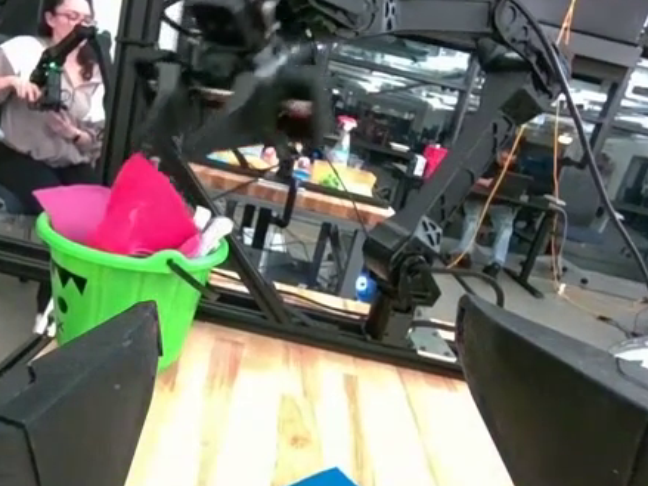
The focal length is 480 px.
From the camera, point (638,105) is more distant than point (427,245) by 4437 mm.
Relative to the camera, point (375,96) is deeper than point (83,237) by 3942 mm.
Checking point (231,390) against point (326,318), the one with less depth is point (231,390).
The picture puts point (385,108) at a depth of 4381 mm.
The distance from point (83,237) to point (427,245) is 372 mm.
